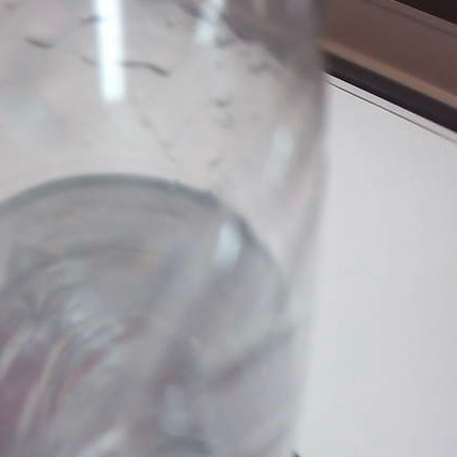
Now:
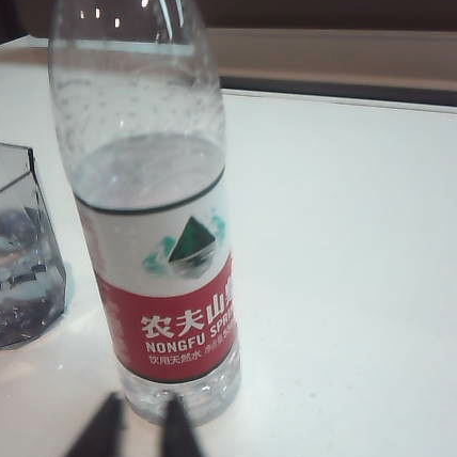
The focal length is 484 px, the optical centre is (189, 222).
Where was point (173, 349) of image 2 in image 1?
out of view
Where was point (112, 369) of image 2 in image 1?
out of view
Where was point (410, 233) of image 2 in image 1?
[410, 343]
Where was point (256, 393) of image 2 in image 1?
out of view
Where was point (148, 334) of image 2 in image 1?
out of view
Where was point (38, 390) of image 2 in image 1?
out of view
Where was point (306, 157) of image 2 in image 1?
[287, 161]
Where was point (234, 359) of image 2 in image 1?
out of view
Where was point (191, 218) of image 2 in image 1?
out of view
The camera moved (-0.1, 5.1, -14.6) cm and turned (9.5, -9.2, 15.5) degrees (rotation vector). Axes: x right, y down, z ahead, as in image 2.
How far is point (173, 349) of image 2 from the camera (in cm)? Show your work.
Match in image 1: out of view, so can't triangulate
Depth ≈ 20.5 cm
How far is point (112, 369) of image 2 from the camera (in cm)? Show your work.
Match in image 1: out of view, so can't triangulate
Depth ≈ 27.3 cm
